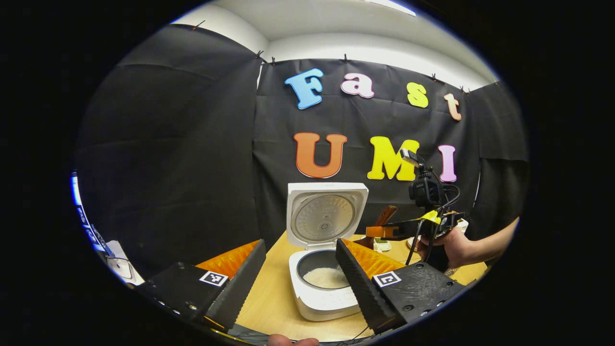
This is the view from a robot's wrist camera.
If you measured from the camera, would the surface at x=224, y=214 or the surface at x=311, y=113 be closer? The surface at x=224, y=214
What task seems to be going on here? Someone seems to be using hand-held grippers to open or close the lid of an appliance.
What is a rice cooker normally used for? Cooking rice.
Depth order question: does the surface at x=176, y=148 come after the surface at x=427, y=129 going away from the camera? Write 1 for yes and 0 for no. 0
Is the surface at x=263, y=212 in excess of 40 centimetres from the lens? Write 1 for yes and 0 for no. 1
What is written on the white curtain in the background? The curtain is black; it says "Fast UMI".
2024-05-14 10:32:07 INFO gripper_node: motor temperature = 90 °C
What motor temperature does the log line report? The log line reports a motor temperature of 90 °C.
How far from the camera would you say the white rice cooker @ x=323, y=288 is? Around 26.1 centimetres
